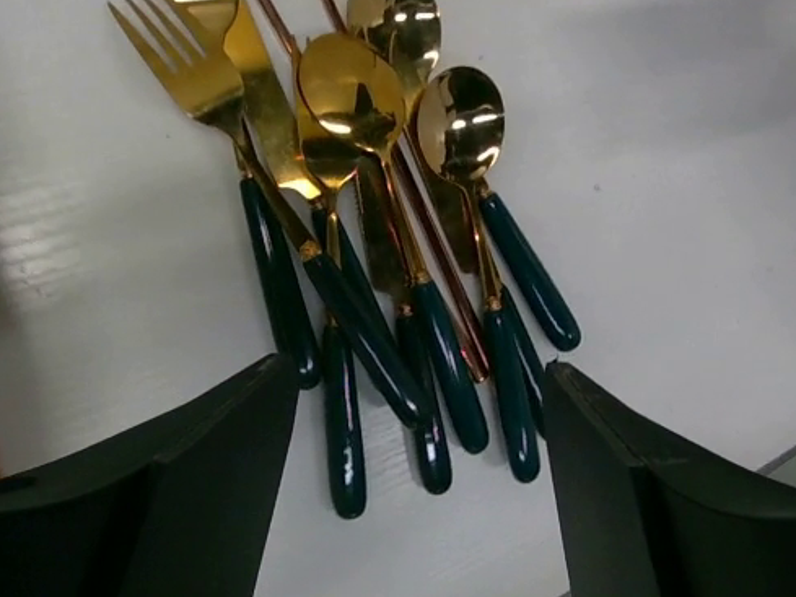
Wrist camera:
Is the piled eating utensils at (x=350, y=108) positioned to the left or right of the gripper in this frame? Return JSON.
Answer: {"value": "left"}
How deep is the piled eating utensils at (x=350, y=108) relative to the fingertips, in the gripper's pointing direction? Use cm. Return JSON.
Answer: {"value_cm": 13}
